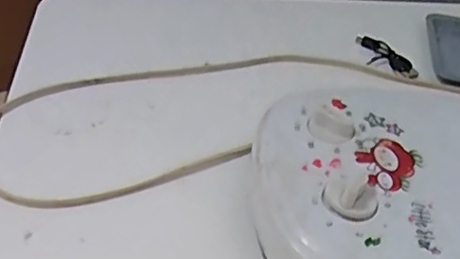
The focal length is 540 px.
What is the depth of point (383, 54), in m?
0.507
